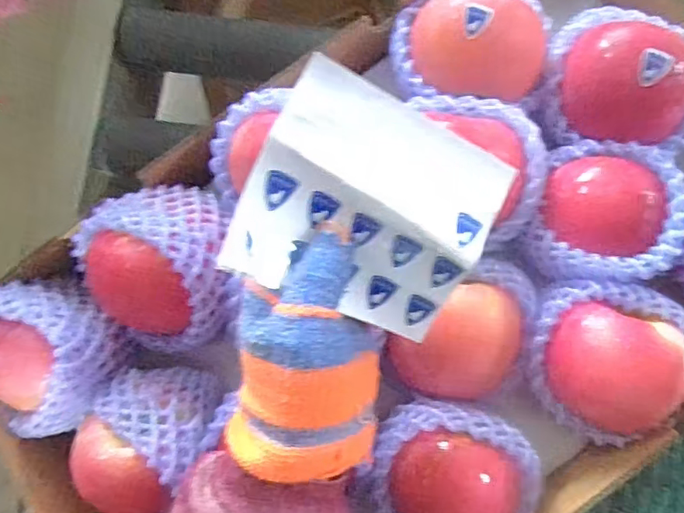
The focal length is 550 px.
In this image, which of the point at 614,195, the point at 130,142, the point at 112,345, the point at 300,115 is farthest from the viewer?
the point at 130,142

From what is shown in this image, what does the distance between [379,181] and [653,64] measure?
0.607 feet

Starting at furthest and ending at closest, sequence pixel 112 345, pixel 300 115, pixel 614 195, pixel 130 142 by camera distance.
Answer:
pixel 130 142 → pixel 112 345 → pixel 614 195 → pixel 300 115

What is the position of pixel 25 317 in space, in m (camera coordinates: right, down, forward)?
(-0.183, 0.035, 0.336)

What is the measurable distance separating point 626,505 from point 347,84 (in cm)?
32.8

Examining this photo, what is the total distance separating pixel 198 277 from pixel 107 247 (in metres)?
0.058

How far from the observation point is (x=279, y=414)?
223 mm

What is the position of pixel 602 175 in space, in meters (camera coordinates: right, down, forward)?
(0.157, -0.049, 0.317)

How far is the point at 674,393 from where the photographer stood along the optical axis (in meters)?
0.287

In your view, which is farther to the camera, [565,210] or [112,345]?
[112,345]

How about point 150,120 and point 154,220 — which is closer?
point 154,220

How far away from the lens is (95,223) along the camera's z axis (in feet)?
1.095

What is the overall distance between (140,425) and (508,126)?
0.272 metres

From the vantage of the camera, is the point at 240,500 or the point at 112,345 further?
the point at 112,345

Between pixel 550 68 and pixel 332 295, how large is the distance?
0.714ft

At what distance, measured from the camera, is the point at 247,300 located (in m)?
0.239

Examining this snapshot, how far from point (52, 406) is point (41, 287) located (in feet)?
0.240

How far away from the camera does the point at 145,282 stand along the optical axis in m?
0.326

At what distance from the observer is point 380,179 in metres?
0.231

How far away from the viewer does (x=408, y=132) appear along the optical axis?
233mm

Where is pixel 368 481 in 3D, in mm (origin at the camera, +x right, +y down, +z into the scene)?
(16, 131, 321)

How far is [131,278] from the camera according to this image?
328 mm

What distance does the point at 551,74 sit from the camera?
1.085ft
